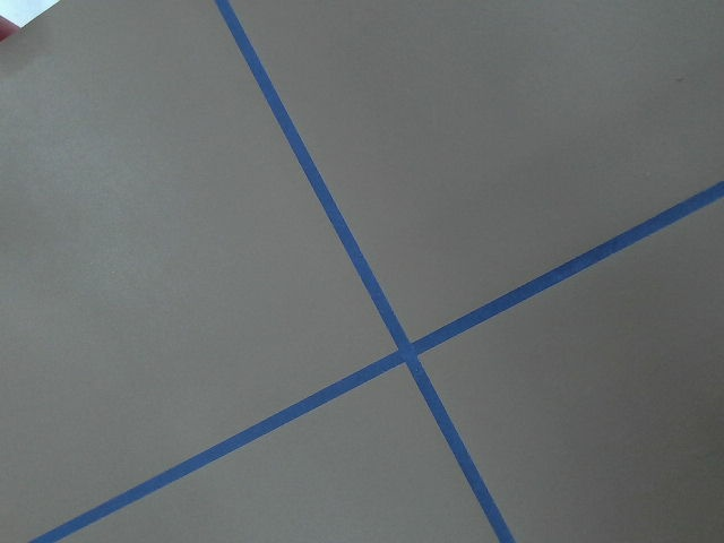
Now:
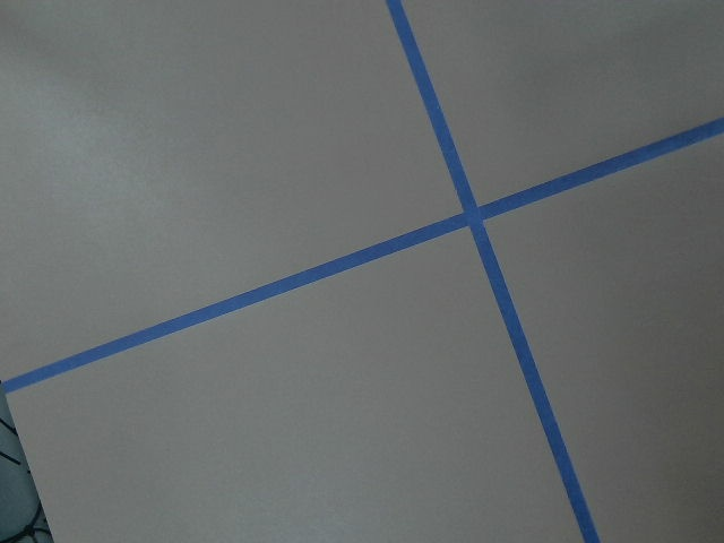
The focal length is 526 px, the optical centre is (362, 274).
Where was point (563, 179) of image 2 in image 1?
[486, 307]
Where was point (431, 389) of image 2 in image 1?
[394, 525]
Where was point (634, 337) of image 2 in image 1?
[578, 452]
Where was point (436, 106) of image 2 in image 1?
[358, 254]
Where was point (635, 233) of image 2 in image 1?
[562, 351]
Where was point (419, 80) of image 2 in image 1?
[339, 232]
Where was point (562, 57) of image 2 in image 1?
[467, 194]
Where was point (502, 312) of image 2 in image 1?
[450, 442]
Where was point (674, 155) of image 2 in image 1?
[586, 273]
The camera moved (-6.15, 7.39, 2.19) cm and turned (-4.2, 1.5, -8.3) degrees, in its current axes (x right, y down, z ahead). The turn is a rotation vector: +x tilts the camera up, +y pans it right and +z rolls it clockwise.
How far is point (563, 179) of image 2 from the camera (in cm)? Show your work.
Same point in image 1: (486, 307)
Lens distortion: small
Corrected for the turn = (486, 307) rotated by (4.2, -1.5, 8.3) degrees = (468, 285)
Disparity in y = 285 - 179 = 106 px
Pixels from centre = 285 - 274 = 11 px
Depth = (focal length * move down - pixels from centre * move ahead) / disparity = (526 * 7.39 - 11 * 2.19) / 106 = (3887.14 - 24.09) / 106 = 3863.05 / 106 = 36.4 cm
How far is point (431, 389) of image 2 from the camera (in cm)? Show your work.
Same point in image 1: (394, 525)
Lens distortion: small
Corrected for the turn = (394, 525) rotated by (4.2, -1.5, 8.3) degrees = (347, 480)
Disparity in y = 480 - 389 = 91 px
Pixels from centre = 480 - 274 = 206 px
Depth = (focal length * move down - pixels from centre * move ahead) / disparity = (526 * 7.39 - 206 * 2.19) / 91 = (3887.14 - 451.14) / 91 = 3436 / 91 = 37.8 cm
